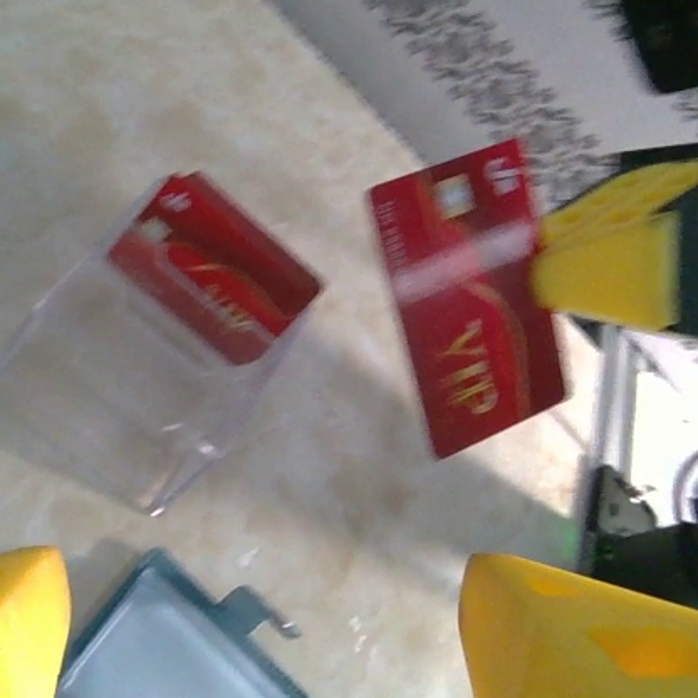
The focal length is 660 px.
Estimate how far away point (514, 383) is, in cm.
20.1
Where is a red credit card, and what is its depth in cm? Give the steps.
Pixel: (458, 225)
Edge pixels: (443, 165), (508, 427)
Apparent size = √((508 - 443)² + (427 - 165)²) = 270 px
Real size ≈ 8.2 cm
Distance = focal length × real size / apparent size = 660 × 8.2 / 270 = 20.0 cm
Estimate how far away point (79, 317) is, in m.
0.340
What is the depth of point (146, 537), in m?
0.306
